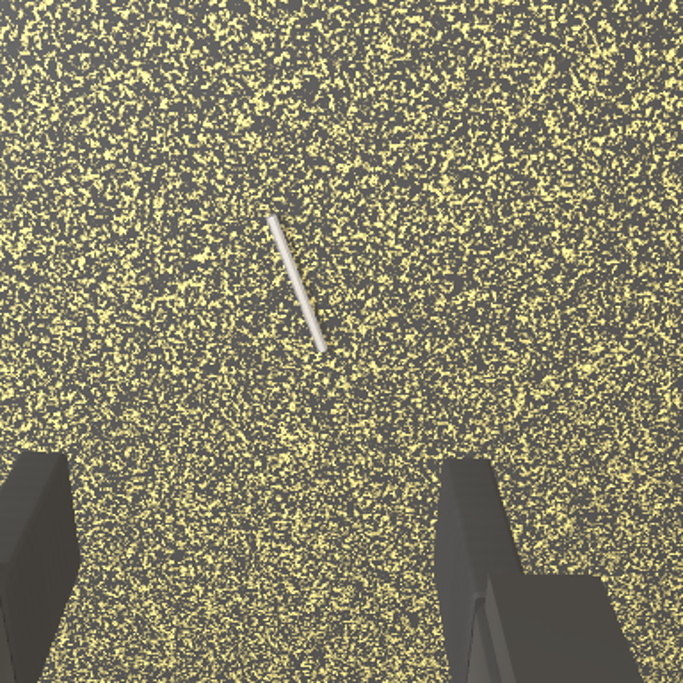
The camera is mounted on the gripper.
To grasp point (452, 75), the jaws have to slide right.
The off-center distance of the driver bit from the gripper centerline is 3 mm right.
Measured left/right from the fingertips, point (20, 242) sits 84 mm left.
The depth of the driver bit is 281 mm.
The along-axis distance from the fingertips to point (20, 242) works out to 142 mm.
